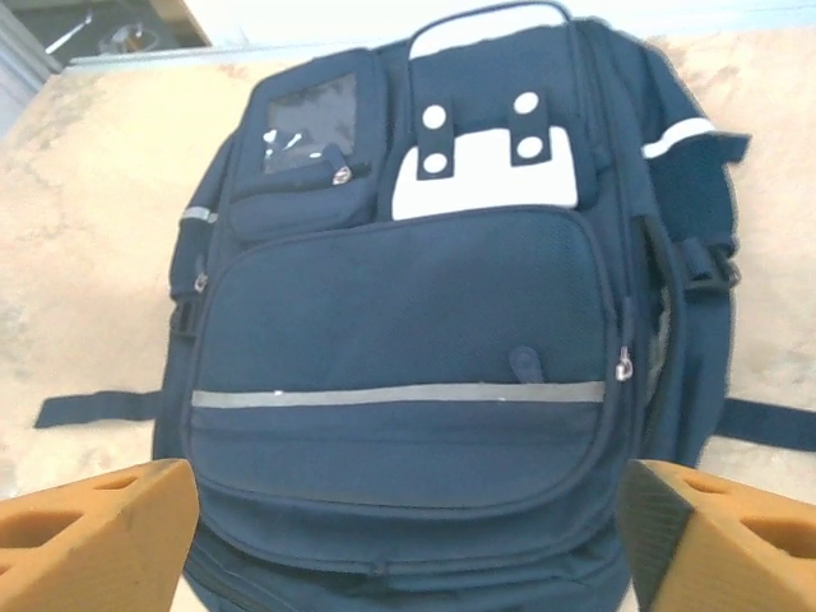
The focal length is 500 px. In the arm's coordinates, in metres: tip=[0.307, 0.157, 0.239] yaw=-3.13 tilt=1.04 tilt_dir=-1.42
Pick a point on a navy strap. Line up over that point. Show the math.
Navy strap: at (106, 404)
Where the gripper would land: (511, 574)
Gap right in the picture ≈ -0.308 m
Gap up in the picture ≈ 0.126 m
Picture right, in the arm's axes = (cos(yaw), sin(yaw)) = (cos(-3.13), sin(-3.13)) = (-1.000, -0.012)
Picture up, in the arm's axes = (-sin(yaw), cos(yaw)) = (0.012, -1.000)
Move = gap right × picture right + gap up × picture up = -0.308 × (-1.000, -0.012) + 0.126 × (0.012, -1.000) = (0.310, -0.122) m
New position = tip + move = (0.307, 0.157) + (0.310, -0.122) = (0.617, 0.035) m
Distance to move = √(0.310² + (-0.122)²) = 0.333 m
Lined up before the move (within 0.02 m)? 0.333 ≥ 0.02, so no
